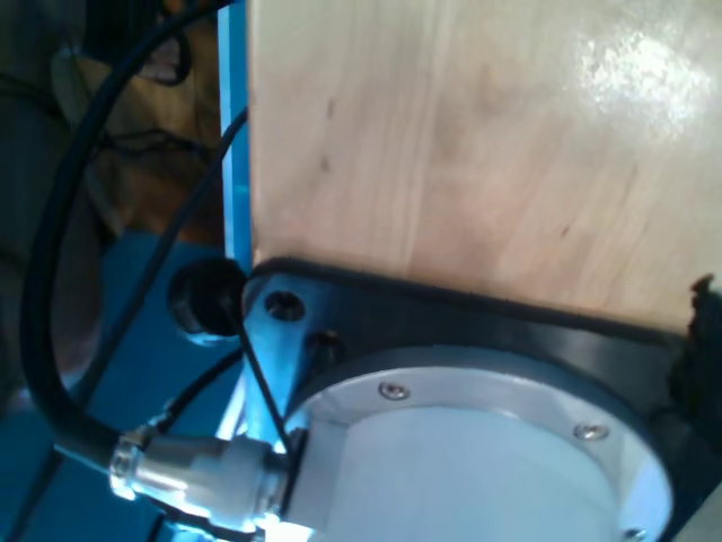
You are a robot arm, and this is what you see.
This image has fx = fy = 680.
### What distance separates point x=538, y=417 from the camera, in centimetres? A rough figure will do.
19

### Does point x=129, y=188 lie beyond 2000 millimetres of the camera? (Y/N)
N

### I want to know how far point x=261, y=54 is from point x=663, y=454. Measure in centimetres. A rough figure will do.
16

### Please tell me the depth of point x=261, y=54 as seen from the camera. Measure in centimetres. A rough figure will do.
15

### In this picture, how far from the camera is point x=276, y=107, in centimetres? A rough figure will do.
16

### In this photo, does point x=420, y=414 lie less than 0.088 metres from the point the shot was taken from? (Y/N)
N

